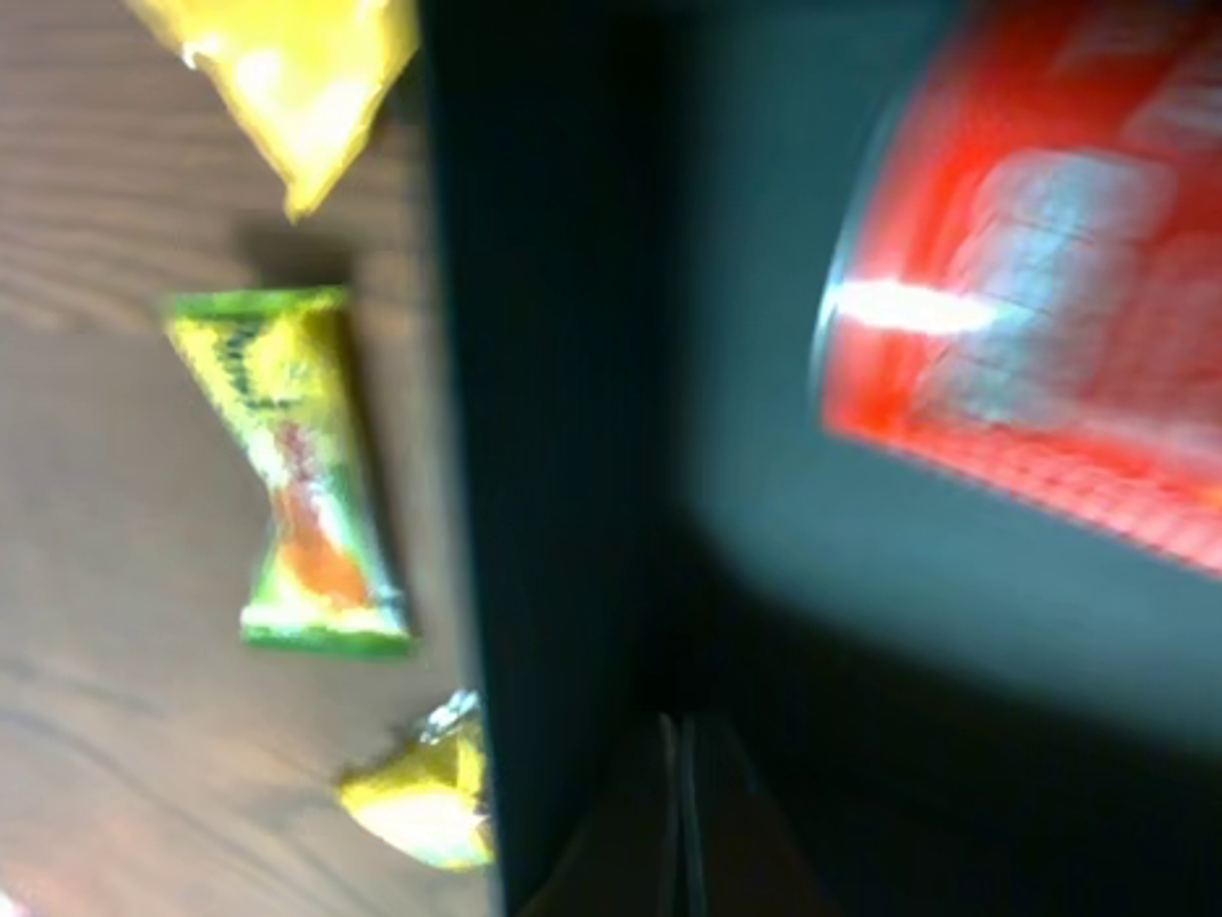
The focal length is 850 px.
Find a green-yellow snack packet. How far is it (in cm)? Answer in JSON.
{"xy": [254, 338], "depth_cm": 22.8}
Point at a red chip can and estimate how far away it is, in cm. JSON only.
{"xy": [1165, 317], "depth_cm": 9.2}
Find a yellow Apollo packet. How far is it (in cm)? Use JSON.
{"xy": [301, 61], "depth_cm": 18.5}
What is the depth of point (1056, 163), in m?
0.093
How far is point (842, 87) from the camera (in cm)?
15.7
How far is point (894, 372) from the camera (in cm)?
11.1
